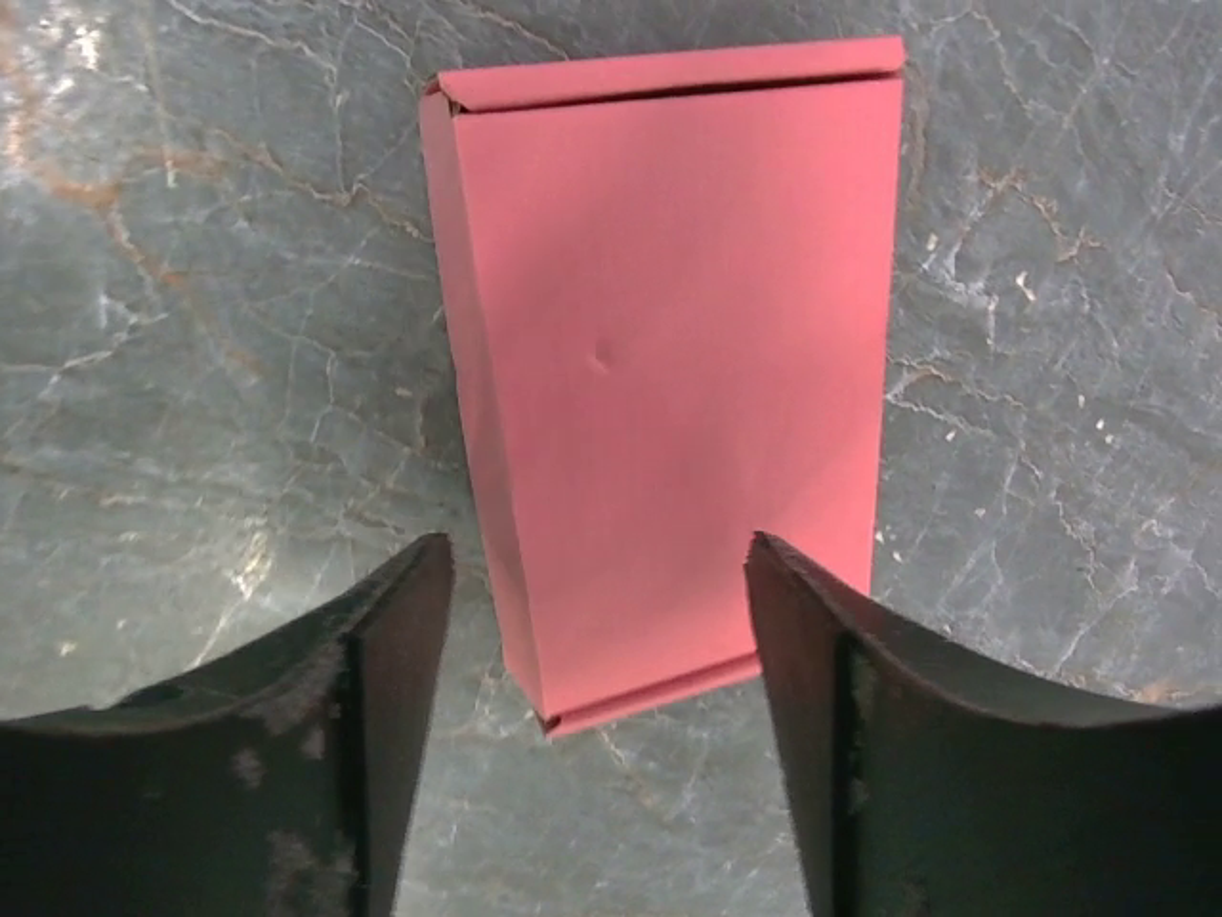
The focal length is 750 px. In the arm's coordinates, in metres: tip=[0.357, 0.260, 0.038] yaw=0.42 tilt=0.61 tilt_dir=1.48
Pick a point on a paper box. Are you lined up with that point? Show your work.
Paper box: pixel (669, 365)
Spot straight below the gripper: (596, 551)
Offset right in the image ≈ 0.012 m
Offset up in the image ≈ 0.039 m
Image right, in the arm's axes = (cos(yaw), sin(yaw)) = (cos(0.42), sin(0.42)) = (0.913, 0.408)
Image up, in the arm's axes = (-sin(yaw), cos(yaw)) = (-0.408, 0.913)
Move = offset right × image right + offset up × image up = 0.012 × (0.913, 0.408) + 0.039 × (-0.408, 0.913) = (-0.005, 0.041) m
Goal = tip + move = (0.357, 0.260) + (-0.005, 0.041) = (0.352, 0.301) m
Length of the move = √((-0.005)² + 0.041²) = 0.041 m
Lined up (within 0.02 m)? 0.041 ≥ 0.02, so no
